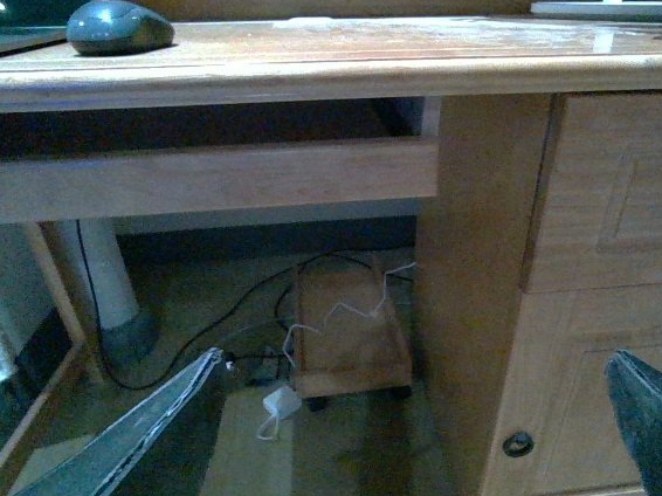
The fingertips will meet the mouse @ 121,27 after a gripper-frame move of 217 millimeters left, 48 millimeters up and 347 millimeters forward.
